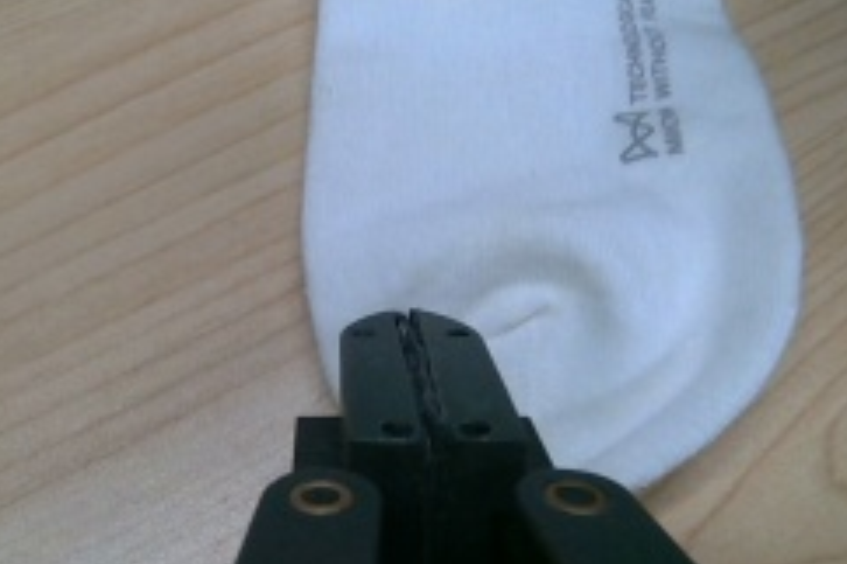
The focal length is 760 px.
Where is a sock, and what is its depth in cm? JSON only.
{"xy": [551, 187], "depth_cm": 11.7}
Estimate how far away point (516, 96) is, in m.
0.141
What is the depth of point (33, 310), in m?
0.132
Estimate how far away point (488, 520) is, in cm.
7.7
